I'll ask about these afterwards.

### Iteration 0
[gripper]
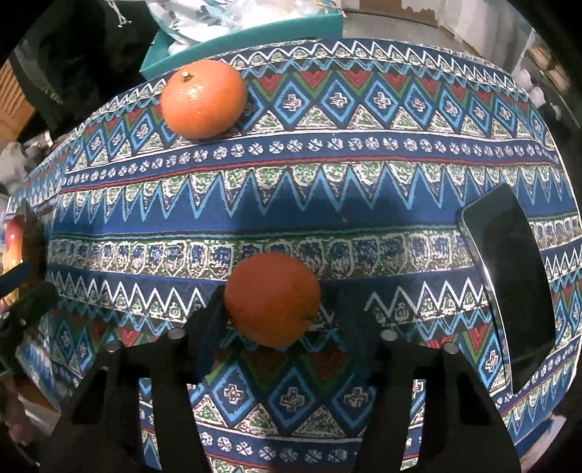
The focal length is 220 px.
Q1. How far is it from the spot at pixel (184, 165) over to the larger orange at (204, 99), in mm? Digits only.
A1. 58

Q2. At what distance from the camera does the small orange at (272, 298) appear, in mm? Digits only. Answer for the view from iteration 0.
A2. 91


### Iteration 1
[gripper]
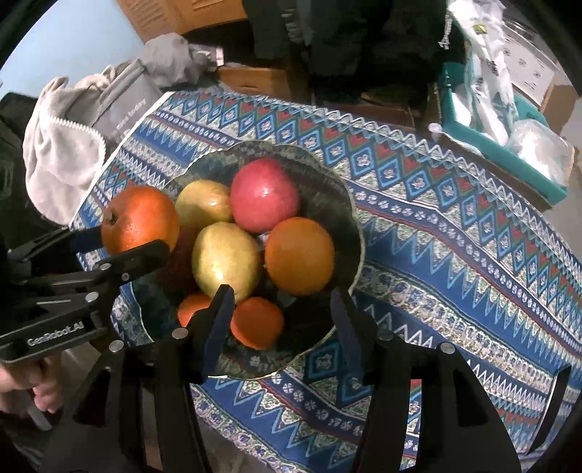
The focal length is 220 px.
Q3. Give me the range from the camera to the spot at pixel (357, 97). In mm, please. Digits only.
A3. 614

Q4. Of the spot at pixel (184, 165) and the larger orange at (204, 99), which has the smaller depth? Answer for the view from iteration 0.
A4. larger orange at (204, 99)

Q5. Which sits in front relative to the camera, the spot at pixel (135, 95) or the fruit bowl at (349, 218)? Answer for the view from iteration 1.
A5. fruit bowl at (349, 218)

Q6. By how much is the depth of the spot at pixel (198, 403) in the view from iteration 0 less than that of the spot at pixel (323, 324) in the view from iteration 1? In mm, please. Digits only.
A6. 51

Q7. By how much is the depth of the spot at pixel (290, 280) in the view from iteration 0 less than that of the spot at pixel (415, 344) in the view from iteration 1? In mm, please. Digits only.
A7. 60

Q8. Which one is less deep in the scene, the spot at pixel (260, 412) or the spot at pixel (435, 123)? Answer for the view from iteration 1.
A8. spot at pixel (260, 412)

